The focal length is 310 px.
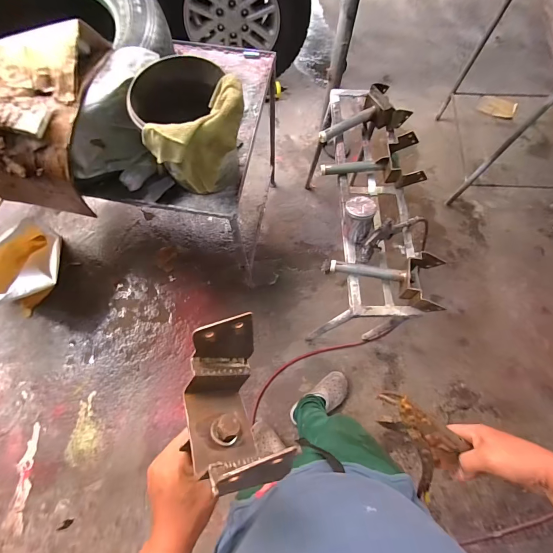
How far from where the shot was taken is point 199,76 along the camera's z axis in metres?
0.695

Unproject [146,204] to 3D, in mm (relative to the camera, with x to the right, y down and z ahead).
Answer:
(-357, -197, 854)

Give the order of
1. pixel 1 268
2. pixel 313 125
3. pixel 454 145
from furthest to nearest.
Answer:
pixel 313 125 → pixel 454 145 → pixel 1 268

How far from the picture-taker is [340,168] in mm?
970

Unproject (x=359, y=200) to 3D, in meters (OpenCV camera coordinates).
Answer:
(0.218, -0.199, 0.816)

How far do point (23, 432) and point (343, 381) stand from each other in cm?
136.2

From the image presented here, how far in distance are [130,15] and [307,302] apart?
1183 mm

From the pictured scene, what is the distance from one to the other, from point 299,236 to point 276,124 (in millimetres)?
696

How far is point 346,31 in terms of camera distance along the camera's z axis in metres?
1.148

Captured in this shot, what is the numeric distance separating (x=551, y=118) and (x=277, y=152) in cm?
155.0

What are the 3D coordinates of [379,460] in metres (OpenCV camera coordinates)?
(0.193, 0.345, 0.581)

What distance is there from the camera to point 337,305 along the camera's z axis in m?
1.592

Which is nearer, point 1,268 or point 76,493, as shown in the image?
point 76,493

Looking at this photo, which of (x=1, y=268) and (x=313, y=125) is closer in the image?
(x=1, y=268)

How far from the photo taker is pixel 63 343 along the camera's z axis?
1.417m

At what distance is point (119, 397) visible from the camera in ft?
4.475

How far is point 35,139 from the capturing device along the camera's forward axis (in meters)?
0.654

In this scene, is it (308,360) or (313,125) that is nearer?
(308,360)

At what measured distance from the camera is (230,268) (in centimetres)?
148.1

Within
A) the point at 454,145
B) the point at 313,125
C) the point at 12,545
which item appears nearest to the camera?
the point at 12,545

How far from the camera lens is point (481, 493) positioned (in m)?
1.230

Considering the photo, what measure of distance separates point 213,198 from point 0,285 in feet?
4.001

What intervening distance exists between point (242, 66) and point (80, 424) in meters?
1.519
